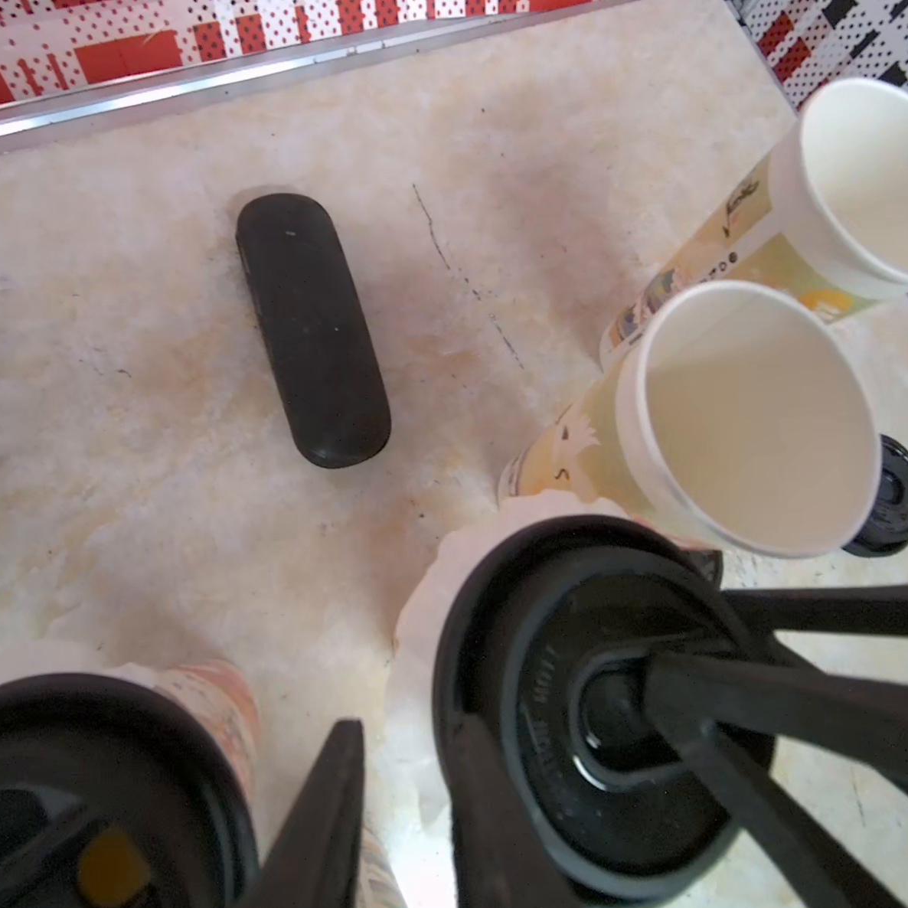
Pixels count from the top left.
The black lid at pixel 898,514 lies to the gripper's right.
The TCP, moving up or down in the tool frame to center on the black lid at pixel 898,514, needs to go 11 cm down.
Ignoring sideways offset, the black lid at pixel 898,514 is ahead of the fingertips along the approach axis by 24 cm.
